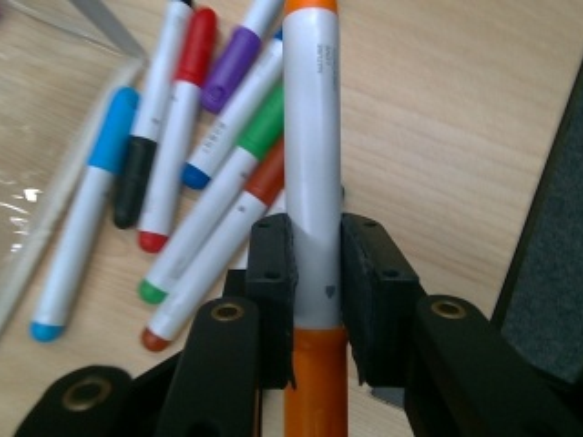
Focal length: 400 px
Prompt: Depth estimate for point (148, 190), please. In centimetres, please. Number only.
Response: 19.9

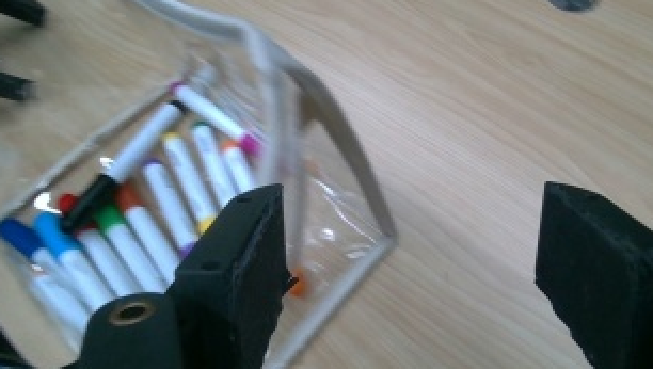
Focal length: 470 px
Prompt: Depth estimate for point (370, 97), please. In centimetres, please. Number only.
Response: 38.7

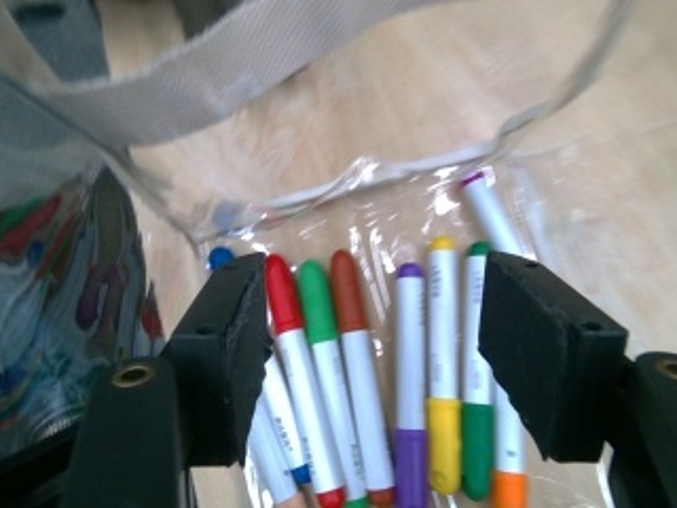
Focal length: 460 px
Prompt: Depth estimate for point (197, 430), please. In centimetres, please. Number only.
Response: 7.3

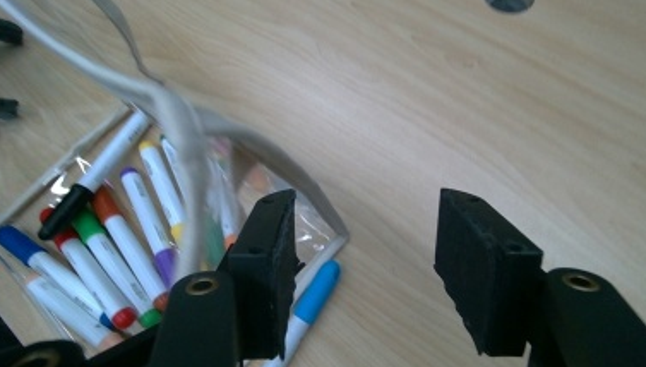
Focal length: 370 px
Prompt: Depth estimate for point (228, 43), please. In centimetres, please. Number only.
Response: 38.3

